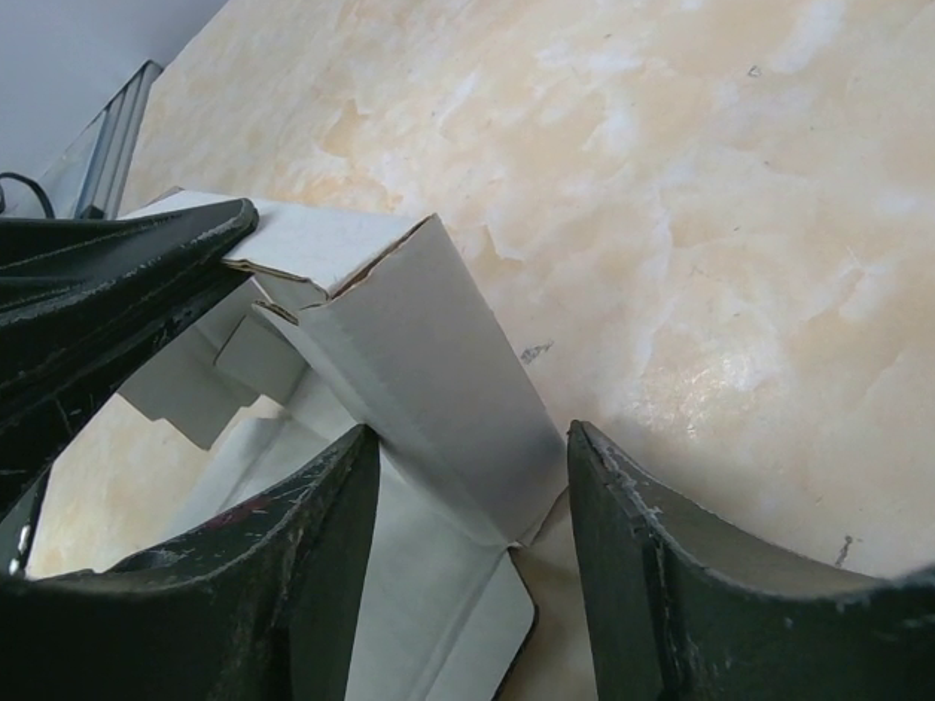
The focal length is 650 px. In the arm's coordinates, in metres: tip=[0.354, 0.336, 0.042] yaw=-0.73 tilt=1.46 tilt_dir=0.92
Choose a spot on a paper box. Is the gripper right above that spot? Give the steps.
Paper box: at (356, 332)
Spot straight below the gripper: (473, 436)
Gap right in the picture ~ 0.010 m (measured in the arm's xy plane; from this camera angle, the point appears left of the landing spot)
Gap up in the picture ~ -0.002 m
Picture right, in the arm's axes = (cos(yaw), sin(yaw)) = (cos(-0.73), sin(-0.73)) = (0.745, -0.667)
Picture up, in the arm's axes = (-sin(yaw), cos(yaw)) = (0.667, 0.745)
Move = gap right * picture right + gap up * picture up = 0.010 * (0.745, -0.667) + (-0.002) * (0.667, 0.745) = (0.006, -0.008) m
Goal = tip + move = (0.354, 0.336) + (0.006, -0.008) = (0.360, 0.328) m
Length of the move = sqrt(0.006**2 + (-0.008)**2) = 0.010 m
Lined up (within 0.02 m)? 0.010 < 0.02, so yes
